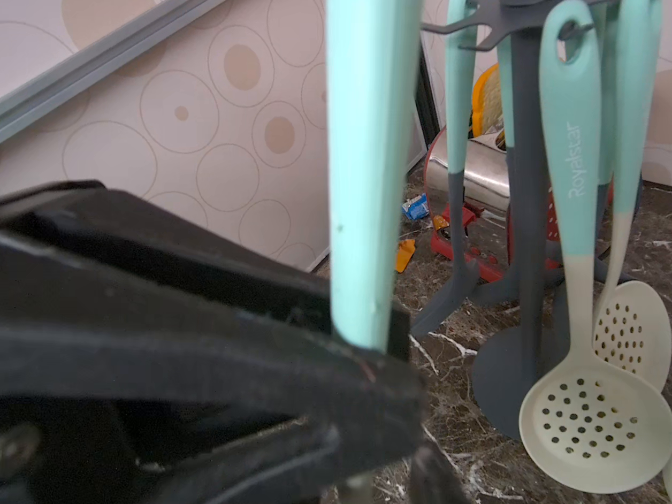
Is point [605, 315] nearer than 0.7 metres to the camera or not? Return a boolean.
True
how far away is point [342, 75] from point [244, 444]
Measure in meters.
About 0.063 metres.
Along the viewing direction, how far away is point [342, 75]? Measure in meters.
Estimated at 0.050 metres.
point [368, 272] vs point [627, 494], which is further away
Point [627, 494].
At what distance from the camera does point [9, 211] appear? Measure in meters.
Its depth is about 0.070 metres.
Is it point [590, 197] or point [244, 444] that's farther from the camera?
Point [590, 197] is more distant.
